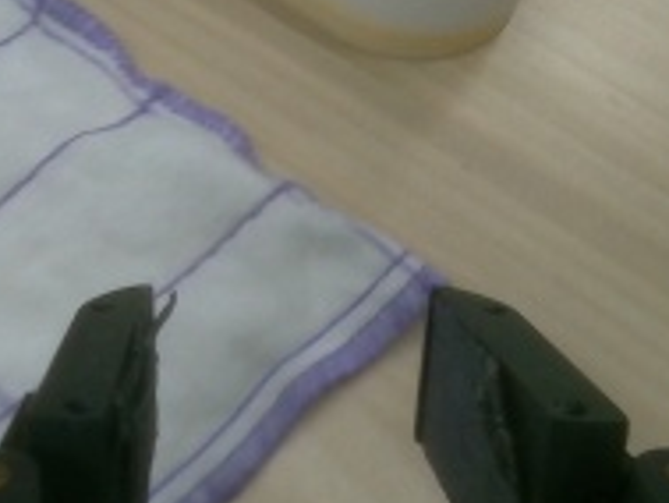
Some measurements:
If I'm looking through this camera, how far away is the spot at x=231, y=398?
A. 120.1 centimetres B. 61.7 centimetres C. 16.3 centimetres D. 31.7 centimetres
C
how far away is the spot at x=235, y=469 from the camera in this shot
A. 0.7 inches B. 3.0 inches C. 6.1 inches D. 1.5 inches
C
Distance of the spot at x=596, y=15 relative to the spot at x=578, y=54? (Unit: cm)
1.7 centimetres.
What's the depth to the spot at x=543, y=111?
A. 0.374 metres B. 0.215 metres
B
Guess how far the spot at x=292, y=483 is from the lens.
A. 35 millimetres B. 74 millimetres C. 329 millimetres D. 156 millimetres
D
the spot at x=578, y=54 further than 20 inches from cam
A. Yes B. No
B
